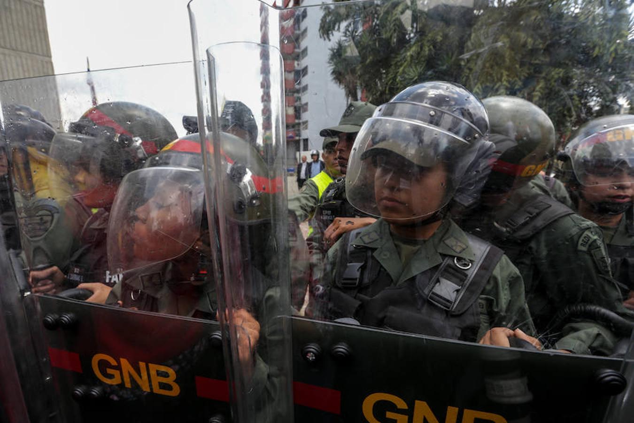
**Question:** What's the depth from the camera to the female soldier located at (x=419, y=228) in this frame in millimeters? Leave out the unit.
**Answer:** 921

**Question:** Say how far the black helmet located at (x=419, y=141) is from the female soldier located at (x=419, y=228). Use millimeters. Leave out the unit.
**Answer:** 194

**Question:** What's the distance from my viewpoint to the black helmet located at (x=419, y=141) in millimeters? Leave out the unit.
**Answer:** 826

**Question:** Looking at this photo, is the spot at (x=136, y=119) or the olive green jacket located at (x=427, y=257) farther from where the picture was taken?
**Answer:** spot at (x=136, y=119)

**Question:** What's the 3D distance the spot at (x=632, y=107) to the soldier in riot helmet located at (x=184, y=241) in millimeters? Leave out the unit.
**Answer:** 909

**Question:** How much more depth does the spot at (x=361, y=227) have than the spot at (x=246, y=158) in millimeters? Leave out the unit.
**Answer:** 343

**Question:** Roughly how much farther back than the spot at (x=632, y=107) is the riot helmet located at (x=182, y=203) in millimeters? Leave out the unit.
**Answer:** 280

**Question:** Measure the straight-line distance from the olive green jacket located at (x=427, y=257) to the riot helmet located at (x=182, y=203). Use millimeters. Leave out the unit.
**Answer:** 554

